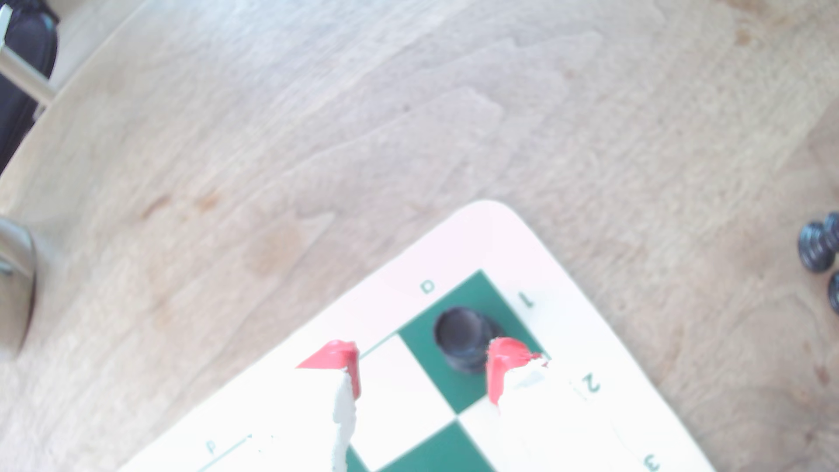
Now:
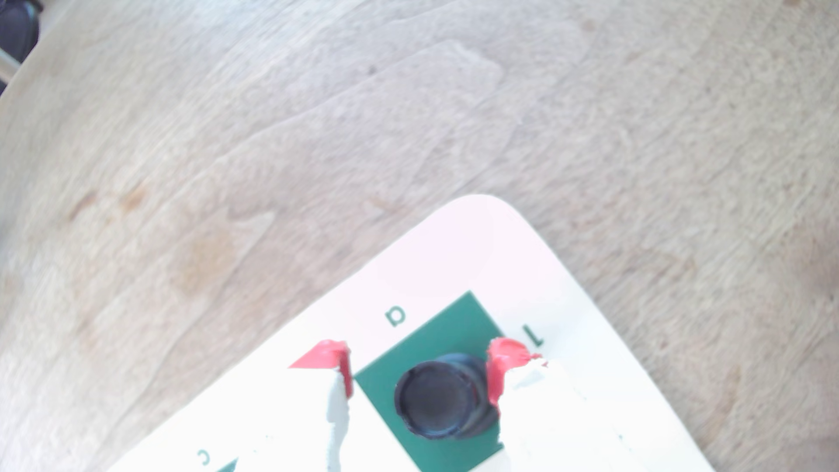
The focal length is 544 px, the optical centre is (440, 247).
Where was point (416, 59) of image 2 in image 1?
[440, 100]
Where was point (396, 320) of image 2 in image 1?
[428, 289]
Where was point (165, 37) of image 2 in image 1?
[227, 70]
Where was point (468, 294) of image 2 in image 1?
[479, 271]
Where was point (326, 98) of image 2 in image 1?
[372, 128]
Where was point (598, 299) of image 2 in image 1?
[573, 274]
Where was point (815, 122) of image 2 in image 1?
[751, 141]
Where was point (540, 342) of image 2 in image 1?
[531, 304]
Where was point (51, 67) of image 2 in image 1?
[108, 85]
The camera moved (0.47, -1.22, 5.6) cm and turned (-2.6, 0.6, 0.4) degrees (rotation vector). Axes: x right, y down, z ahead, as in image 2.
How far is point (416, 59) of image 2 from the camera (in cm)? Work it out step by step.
Same point in image 1: (440, 100)
Lens distortion: too large to triangulate
Depth by eye ≈ 15.9 cm
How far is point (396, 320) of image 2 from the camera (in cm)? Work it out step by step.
Same point in image 1: (428, 289)
Lens distortion: small
Without the rotation = (428, 289) rotated by (2.6, -0.6, -0.4) degrees = (423, 264)
Shift in y = 264 - 320 = -56 px
Pixels from centre = 264 - 247 = 17 px
Depth = (focal length * move down - pixels from centre * move ahead) / shift = (544 * (-1.22) - 17 * 5.6) / (-56) = (-663.68 - 95.2) / (-56) = -758.88 / (-56) = 13.6 cm
